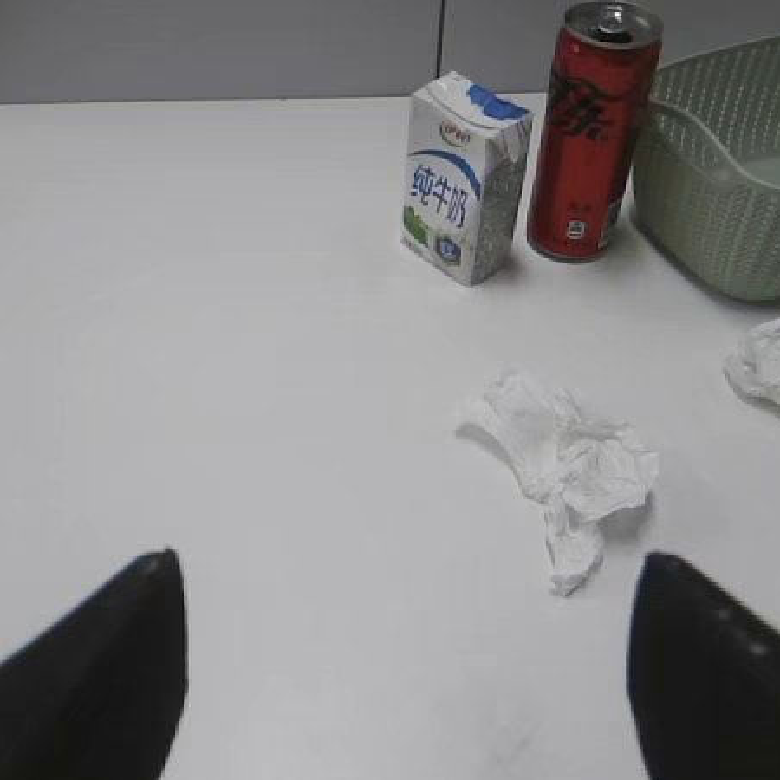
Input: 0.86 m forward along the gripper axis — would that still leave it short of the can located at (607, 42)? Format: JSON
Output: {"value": false}
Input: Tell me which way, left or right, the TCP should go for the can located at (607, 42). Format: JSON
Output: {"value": "right"}
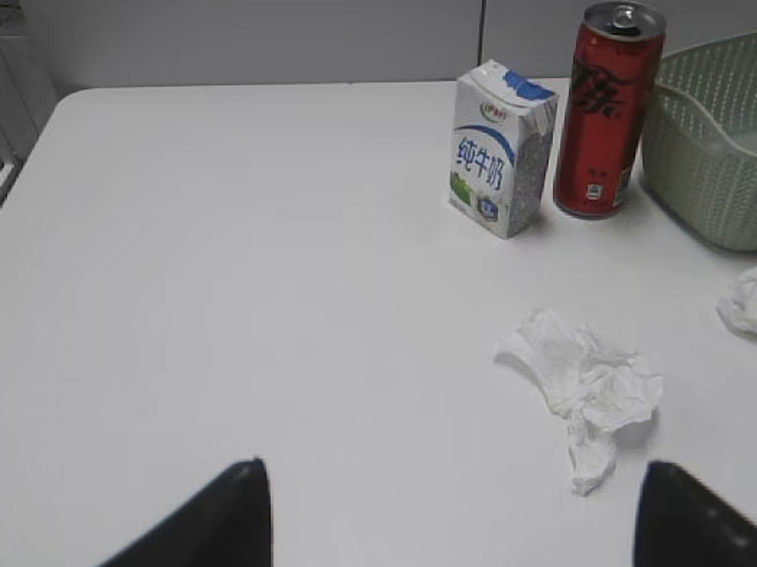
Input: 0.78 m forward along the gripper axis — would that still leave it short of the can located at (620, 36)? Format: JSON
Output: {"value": false}
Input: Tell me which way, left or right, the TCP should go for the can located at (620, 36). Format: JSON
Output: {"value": "right"}
